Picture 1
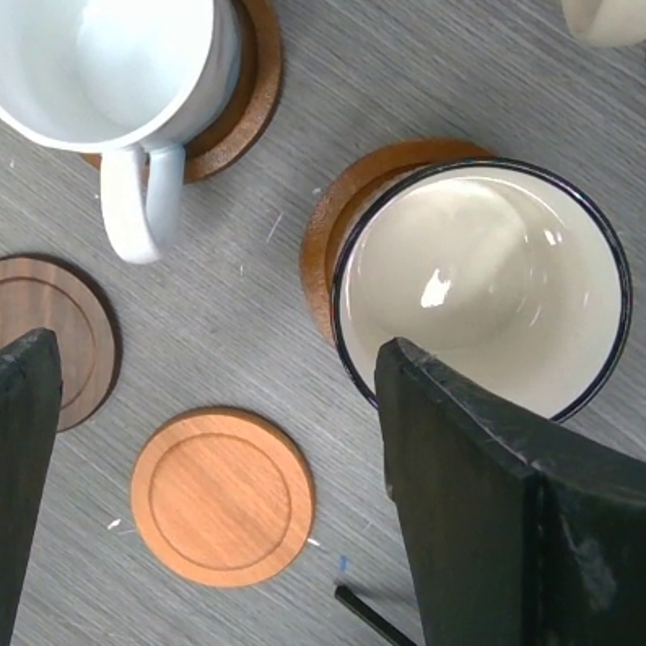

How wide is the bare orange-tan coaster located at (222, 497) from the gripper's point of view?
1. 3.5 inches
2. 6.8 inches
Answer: 1
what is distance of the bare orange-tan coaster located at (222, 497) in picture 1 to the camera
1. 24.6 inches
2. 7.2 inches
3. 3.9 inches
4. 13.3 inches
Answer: 4
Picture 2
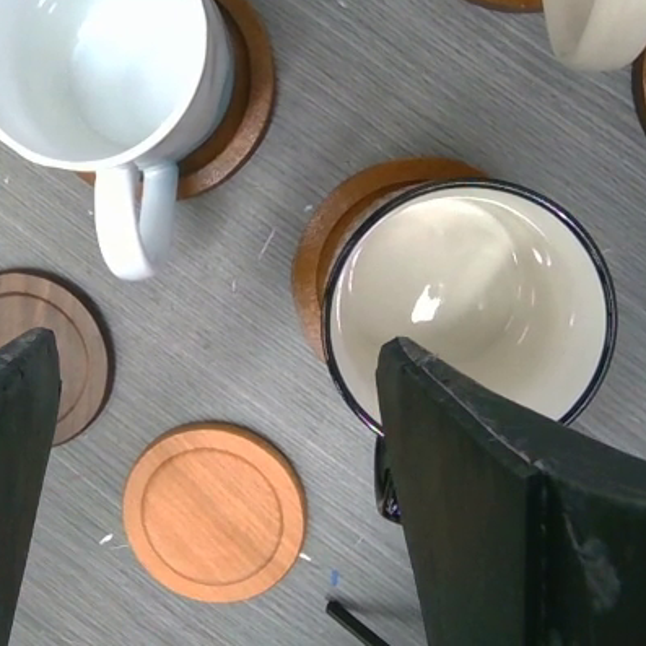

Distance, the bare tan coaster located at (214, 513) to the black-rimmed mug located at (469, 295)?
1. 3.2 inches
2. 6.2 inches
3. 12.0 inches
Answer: 2
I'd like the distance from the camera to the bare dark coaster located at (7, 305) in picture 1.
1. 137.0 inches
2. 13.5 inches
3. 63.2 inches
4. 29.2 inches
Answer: 2
